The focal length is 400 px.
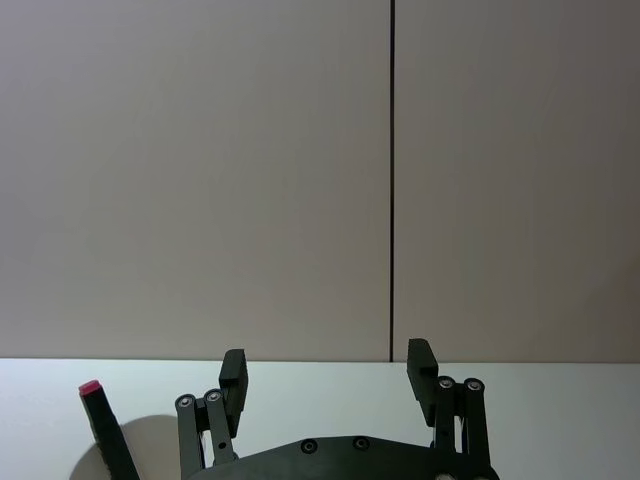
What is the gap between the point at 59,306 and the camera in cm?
53.9

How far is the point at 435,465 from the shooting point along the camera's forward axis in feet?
0.342

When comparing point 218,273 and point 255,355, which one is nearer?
point 218,273

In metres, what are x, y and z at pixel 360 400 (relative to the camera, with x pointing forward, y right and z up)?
(0.449, 0.049, -0.183)

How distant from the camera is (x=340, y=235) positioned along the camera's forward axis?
0.457 metres

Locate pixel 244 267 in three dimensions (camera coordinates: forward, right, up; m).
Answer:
(0.488, -0.091, -0.034)

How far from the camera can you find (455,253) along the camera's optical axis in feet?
1.480

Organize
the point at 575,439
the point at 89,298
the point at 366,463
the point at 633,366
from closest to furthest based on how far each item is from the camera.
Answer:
1. the point at 366,463
2. the point at 575,439
3. the point at 633,366
4. the point at 89,298

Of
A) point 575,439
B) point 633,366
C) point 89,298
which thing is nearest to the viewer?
point 575,439

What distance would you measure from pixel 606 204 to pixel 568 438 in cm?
23.8

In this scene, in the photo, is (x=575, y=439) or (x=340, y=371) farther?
(x=340, y=371)

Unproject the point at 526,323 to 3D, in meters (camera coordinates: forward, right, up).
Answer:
(0.478, 0.255, -0.102)

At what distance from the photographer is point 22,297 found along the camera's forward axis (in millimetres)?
537

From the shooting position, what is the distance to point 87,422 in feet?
1.463

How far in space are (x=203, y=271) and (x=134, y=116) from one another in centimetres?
19.6

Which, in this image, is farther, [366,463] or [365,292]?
[365,292]

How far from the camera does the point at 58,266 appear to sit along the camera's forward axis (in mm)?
513

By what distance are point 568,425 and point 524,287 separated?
14.8 cm

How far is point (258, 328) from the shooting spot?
1.723ft

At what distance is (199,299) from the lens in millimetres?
515

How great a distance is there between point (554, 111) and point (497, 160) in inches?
2.61

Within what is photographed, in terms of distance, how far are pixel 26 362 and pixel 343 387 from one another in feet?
1.461

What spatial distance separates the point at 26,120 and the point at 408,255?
1.503ft
